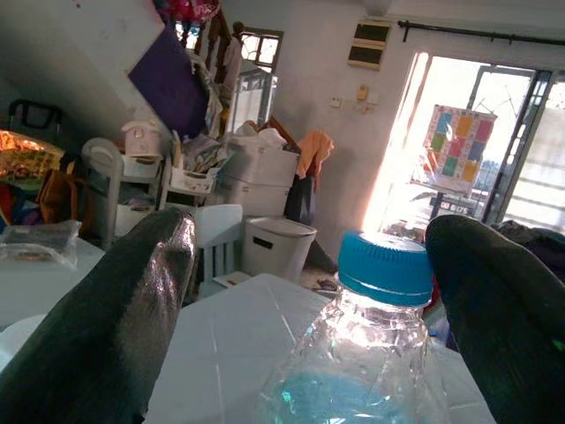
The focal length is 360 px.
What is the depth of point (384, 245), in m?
0.09
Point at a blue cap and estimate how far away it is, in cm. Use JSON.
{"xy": [383, 267], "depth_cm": 9.0}
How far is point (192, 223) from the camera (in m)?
0.10
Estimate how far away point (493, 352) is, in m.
0.07
